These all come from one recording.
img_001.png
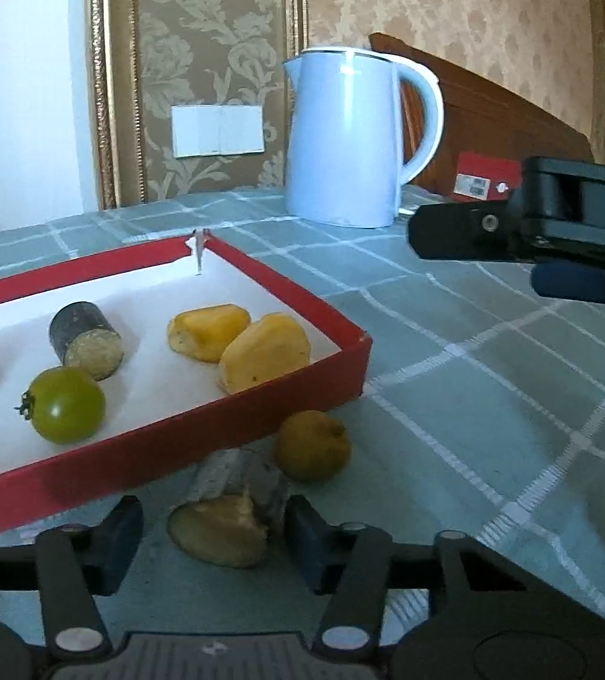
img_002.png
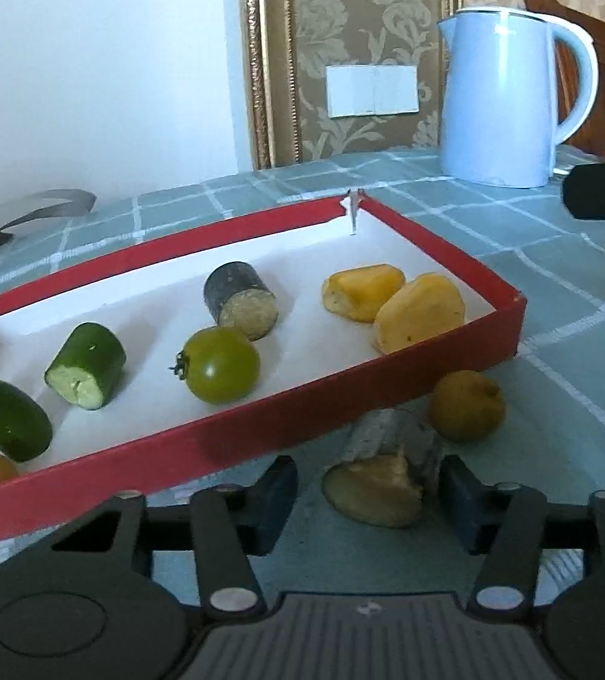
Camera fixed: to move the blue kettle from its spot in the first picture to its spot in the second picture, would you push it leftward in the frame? no
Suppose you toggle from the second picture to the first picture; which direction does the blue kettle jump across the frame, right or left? left
